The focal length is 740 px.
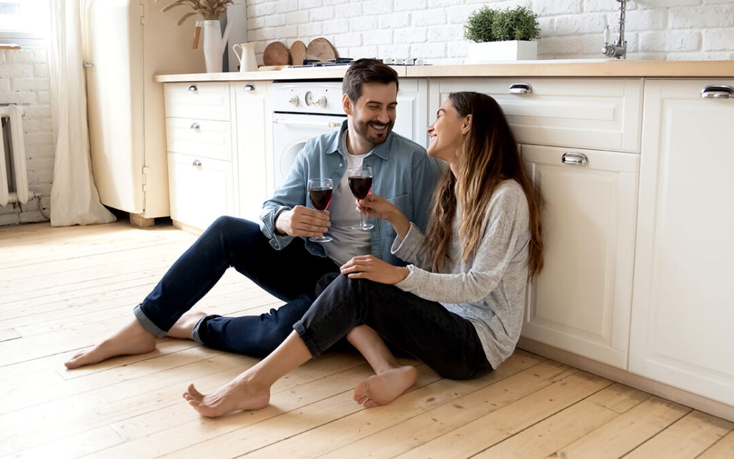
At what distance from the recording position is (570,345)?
212 centimetres

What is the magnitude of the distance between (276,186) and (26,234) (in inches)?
66.9

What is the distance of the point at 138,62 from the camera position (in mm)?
4035

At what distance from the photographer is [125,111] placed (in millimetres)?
4082

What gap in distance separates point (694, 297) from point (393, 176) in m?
0.89

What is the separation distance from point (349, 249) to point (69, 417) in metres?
0.91

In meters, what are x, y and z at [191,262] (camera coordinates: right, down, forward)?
(-0.51, 0.10, 2.15)

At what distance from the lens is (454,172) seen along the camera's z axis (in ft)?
6.87

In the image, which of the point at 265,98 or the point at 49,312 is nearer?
the point at 49,312

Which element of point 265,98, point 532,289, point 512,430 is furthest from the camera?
point 265,98

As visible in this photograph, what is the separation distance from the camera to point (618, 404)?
1.92m

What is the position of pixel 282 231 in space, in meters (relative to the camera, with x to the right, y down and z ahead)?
(-0.25, 0.01, 2.14)

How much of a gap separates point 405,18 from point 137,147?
169cm

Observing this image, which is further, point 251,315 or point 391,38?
point 391,38

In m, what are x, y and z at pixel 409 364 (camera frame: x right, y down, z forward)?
(0.13, 0.40, 2.18)

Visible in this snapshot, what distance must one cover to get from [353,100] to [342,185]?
265 millimetres

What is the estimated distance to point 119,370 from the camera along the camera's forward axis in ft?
7.06

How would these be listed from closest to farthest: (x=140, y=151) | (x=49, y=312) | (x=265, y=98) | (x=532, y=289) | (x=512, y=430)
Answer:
(x=512, y=430), (x=532, y=289), (x=49, y=312), (x=265, y=98), (x=140, y=151)

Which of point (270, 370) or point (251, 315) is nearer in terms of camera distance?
point (270, 370)

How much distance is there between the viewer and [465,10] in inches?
123

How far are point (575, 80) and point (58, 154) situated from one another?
3.33 metres

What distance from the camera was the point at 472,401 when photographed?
1935 mm

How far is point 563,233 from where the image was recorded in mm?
2062
